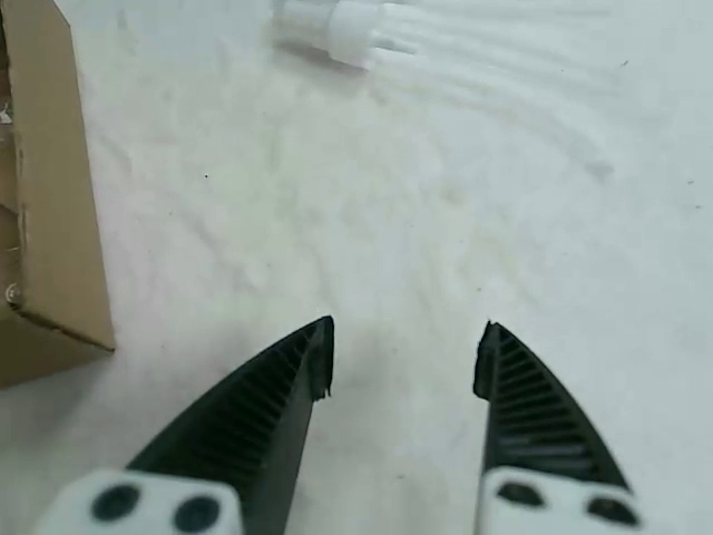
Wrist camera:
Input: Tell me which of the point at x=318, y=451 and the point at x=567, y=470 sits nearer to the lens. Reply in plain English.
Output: I'd say the point at x=567, y=470.
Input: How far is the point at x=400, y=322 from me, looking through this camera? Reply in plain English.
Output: That's 18.1 cm.
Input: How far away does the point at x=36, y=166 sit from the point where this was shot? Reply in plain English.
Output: Approximately 15.2 cm.
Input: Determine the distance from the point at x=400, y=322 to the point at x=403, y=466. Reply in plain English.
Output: Best guess: 4.8 cm.
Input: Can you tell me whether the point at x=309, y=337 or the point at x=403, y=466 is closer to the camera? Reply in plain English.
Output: Looks like the point at x=309, y=337.
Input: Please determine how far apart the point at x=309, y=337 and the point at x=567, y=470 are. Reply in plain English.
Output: roughly 6.7 cm
